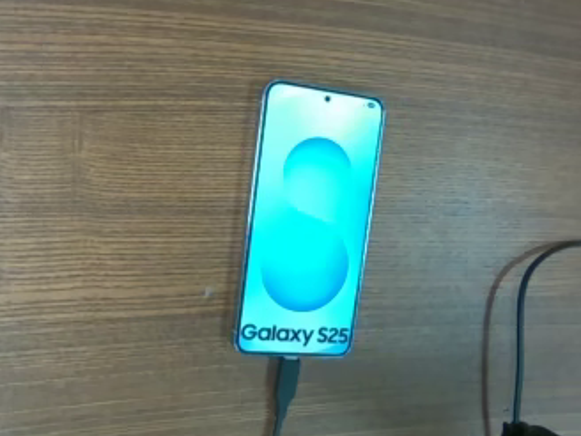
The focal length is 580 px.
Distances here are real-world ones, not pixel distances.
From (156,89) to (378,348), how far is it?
0.197 meters

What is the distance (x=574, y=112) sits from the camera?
1.275 feet

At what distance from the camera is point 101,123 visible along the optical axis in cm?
27.9

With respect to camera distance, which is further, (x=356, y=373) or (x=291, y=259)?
(x=356, y=373)

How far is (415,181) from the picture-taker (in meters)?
0.348

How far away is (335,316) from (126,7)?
19.5 centimetres

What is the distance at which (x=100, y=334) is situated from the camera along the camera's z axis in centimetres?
28.6

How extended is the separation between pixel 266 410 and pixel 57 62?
216mm

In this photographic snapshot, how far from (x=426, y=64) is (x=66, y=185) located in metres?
0.212

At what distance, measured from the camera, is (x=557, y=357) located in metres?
0.403

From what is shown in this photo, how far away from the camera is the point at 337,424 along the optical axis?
34.3 cm

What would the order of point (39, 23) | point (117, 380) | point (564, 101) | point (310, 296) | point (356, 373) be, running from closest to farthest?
point (39, 23) < point (117, 380) < point (310, 296) < point (356, 373) < point (564, 101)

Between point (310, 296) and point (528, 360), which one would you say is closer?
point (310, 296)

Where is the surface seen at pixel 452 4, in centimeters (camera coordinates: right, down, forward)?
(9.3, -12.3, 34.7)

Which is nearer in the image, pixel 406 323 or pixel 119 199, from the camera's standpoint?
pixel 119 199

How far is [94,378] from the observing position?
11.29 inches

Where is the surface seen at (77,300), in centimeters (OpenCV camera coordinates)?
(-10.8, 4.2, 28.1)

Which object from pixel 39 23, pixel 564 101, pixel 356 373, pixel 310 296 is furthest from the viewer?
pixel 564 101

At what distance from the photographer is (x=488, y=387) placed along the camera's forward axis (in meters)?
0.383

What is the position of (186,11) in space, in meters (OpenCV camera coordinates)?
(-0.053, -0.103, 0.290)

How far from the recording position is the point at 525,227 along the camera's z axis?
382 millimetres

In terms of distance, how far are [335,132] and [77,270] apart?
0.505 feet

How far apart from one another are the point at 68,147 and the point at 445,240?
22.5 centimetres
